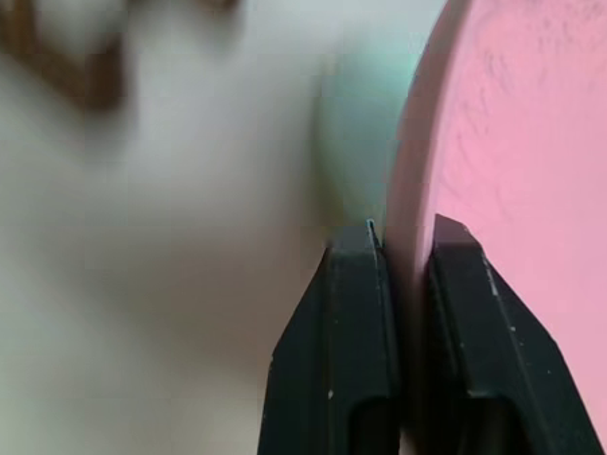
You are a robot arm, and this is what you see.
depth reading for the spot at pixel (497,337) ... 0.064 m
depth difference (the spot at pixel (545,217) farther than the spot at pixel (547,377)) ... 0.079 m
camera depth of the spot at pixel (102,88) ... 0.193 m
